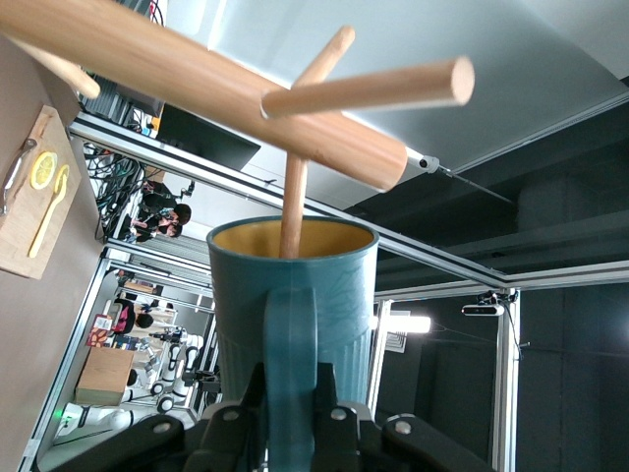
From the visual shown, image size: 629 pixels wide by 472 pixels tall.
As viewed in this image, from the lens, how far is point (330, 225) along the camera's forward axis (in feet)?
0.694

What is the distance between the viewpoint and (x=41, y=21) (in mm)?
117

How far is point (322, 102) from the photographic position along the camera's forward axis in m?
0.118

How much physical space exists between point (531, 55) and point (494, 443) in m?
2.421

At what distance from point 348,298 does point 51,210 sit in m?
0.733

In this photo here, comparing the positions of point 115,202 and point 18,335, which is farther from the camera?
point 115,202

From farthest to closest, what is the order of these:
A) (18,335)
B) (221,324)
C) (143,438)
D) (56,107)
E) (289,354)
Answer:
(18,335) → (56,107) → (221,324) → (289,354) → (143,438)

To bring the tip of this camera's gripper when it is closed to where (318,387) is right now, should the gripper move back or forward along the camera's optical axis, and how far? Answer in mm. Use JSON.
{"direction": "back", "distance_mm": 28}

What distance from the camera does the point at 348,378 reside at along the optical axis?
159 mm

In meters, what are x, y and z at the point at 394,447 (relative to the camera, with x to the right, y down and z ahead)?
(0.021, 0.057, 0.104)

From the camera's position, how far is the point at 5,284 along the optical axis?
2.116ft

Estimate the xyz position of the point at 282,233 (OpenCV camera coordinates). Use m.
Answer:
(-0.016, -0.003, 0.179)

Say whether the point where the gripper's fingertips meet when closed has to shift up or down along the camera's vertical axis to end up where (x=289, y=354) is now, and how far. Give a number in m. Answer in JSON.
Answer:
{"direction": "up", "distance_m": 0.025}

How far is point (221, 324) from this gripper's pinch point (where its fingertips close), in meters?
0.041

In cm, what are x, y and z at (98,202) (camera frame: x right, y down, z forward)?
(-74.6, -12.9, 128.9)

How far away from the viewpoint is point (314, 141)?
0.499 feet

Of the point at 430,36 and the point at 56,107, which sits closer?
the point at 56,107

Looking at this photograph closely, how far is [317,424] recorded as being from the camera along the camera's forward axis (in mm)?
112

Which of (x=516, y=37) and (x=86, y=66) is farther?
(x=516, y=37)

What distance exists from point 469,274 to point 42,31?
1085mm

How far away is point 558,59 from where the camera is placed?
2.426 meters

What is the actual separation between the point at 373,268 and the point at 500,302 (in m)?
1.055

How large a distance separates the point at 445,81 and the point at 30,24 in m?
0.125

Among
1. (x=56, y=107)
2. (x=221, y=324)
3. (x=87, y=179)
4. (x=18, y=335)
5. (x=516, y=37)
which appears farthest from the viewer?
(x=516, y=37)

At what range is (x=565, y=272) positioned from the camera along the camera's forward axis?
988 mm

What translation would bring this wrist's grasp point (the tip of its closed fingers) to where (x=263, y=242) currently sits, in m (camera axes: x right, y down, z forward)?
(-0.018, -0.061, 0.039)

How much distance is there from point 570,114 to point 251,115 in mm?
3517
